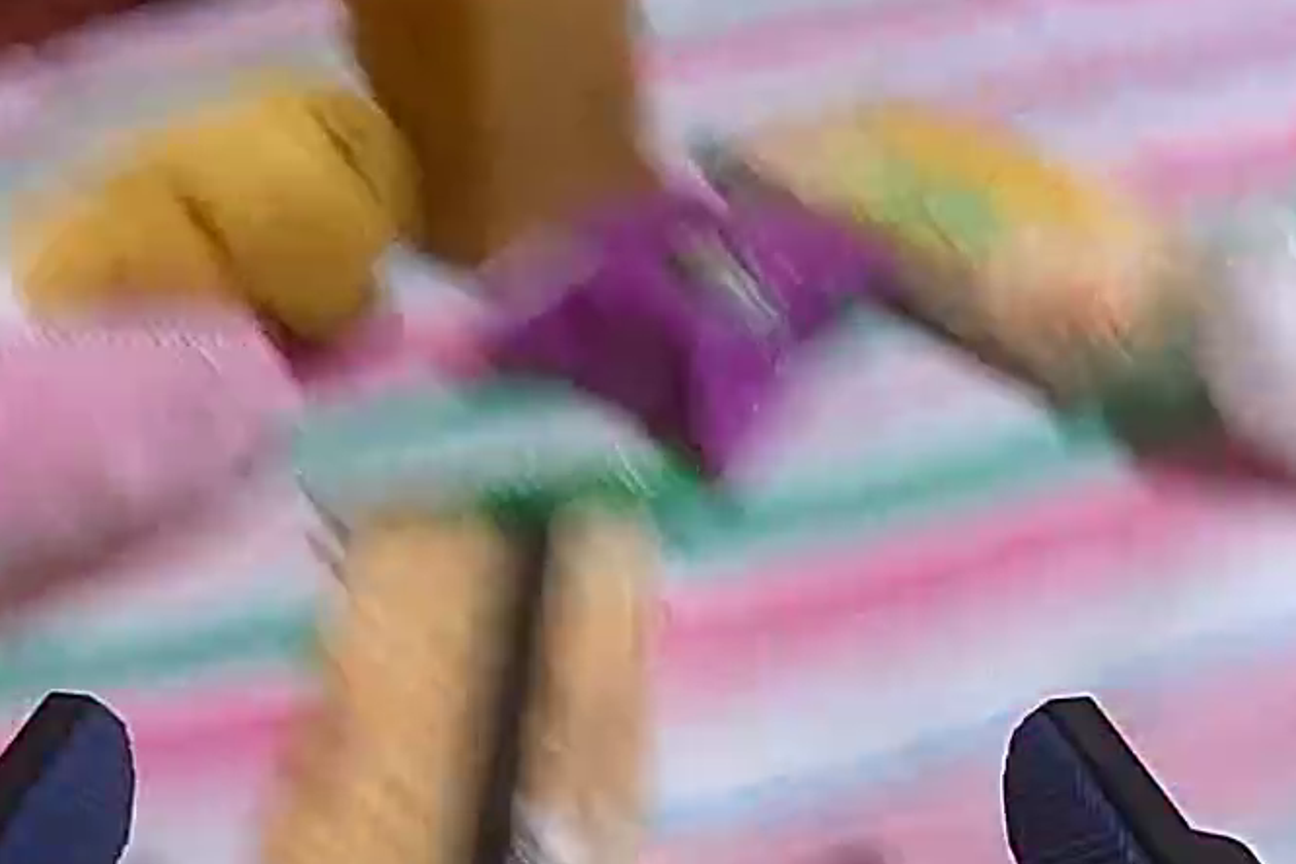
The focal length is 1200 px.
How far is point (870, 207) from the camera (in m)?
0.23
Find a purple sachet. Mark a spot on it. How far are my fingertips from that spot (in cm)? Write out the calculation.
Where the fingertips would meet: pixel (574, 699), depth ≈ 12.9 cm
Purple sachet: pixel (685, 302), depth ≈ 20.5 cm
Forward = object depth − fingertip depth = 20.5 − 12.9 = 7.6 cm
Right of the fingertips ≈ 2.0 cm
Down from the fingertips ≈ -4.8 cm
Total distance = √(forward² + right² + down²) = √(7.6² + 2.0² + (-4.8)²) = 9.2 cm
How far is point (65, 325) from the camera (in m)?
0.19
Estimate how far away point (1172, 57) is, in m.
0.29
